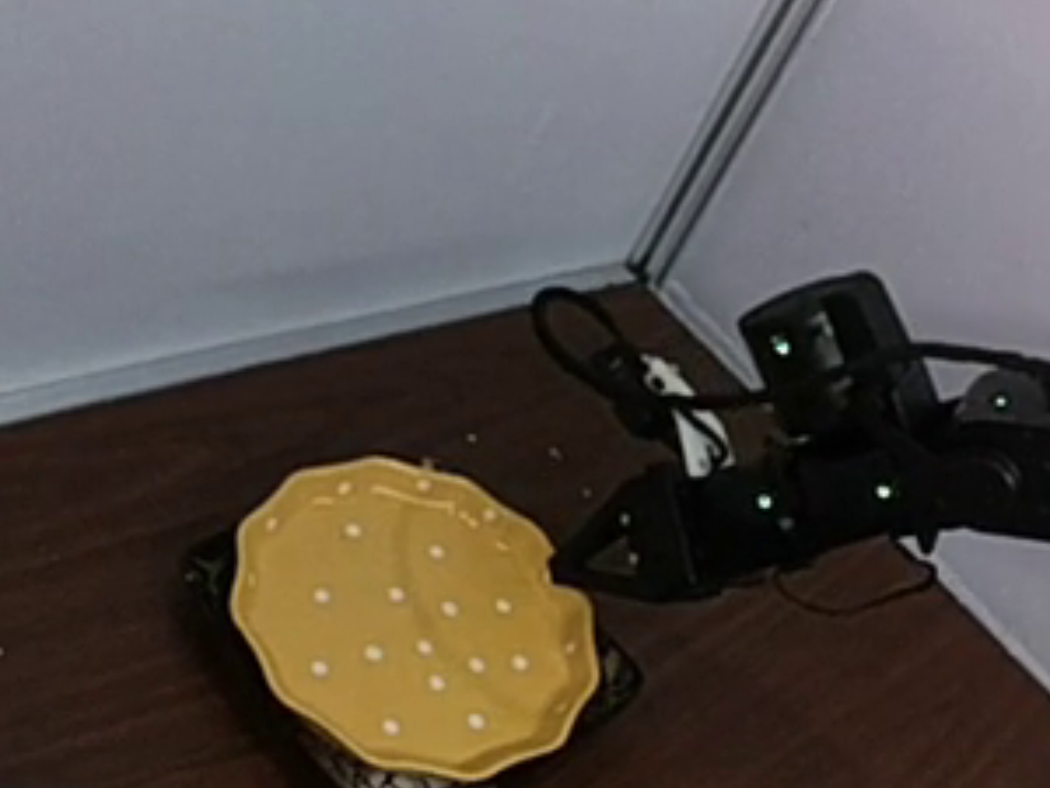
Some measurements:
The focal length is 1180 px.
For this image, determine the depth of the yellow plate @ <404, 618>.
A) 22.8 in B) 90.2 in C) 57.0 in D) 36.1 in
A
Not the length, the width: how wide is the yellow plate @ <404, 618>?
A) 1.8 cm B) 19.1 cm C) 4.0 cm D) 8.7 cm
B
